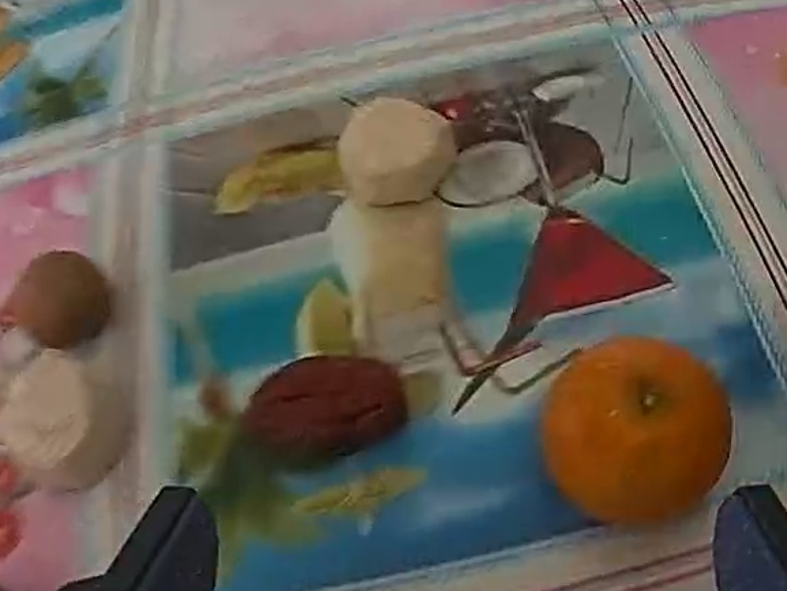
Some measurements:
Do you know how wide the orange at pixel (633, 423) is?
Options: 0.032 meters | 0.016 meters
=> 0.032 meters
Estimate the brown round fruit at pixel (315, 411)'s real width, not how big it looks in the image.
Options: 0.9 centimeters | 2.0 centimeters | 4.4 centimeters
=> 2.0 centimeters
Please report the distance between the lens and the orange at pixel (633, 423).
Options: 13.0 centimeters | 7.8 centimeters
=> 13.0 centimeters
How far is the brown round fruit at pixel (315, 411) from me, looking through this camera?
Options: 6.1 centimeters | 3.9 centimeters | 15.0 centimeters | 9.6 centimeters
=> 15.0 centimeters
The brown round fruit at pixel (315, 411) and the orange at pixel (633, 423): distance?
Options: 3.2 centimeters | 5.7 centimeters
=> 5.7 centimeters
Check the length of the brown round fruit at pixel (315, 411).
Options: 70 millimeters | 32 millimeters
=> 32 millimeters
